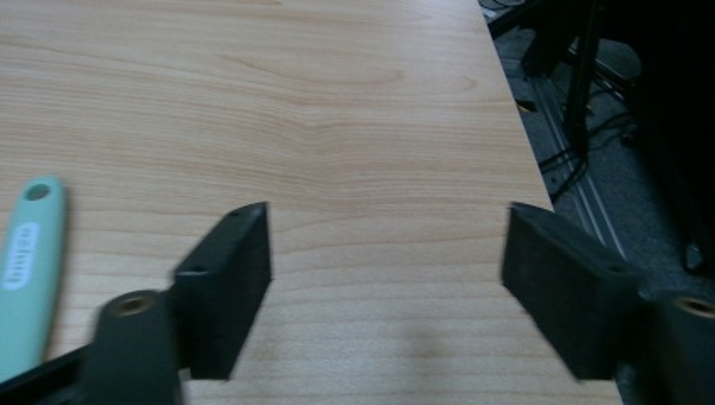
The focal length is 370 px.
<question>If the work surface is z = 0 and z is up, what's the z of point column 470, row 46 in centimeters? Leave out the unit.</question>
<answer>0.0</answer>
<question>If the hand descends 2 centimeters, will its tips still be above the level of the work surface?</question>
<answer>yes</answer>
